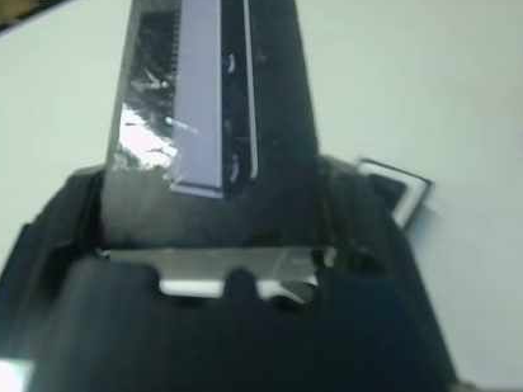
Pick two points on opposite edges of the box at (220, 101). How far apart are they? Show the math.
Actual size ≈ 5.2 cm
Edge pixels: (117, 105), (310, 99)
Apparent size = sqrt((310 - 117)^2 + (105 - 99)^2) = 193 px
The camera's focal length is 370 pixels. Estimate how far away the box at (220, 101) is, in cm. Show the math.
Distance from the camera = focal length * actual size / apparent size = 370 * 5.2 / 193 = 10.0 cm
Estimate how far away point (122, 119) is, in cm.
10.0
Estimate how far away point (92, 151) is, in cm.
33.2
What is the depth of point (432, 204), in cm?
24.5
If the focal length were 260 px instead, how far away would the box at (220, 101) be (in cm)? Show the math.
Distance from the camera = focal length * actual size / apparent size = 260 * 5.2 / 193 = 7.0 cm
